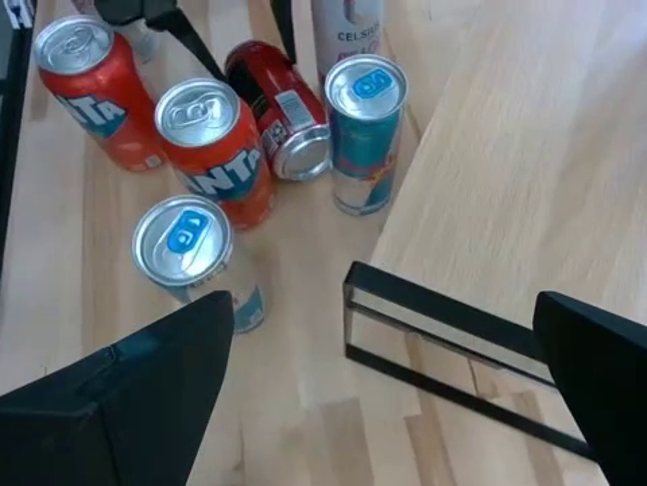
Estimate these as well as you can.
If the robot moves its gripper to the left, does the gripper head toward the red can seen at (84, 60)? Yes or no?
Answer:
yes
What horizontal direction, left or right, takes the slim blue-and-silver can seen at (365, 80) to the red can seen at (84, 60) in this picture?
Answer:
left
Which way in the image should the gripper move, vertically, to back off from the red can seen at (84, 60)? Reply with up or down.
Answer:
down
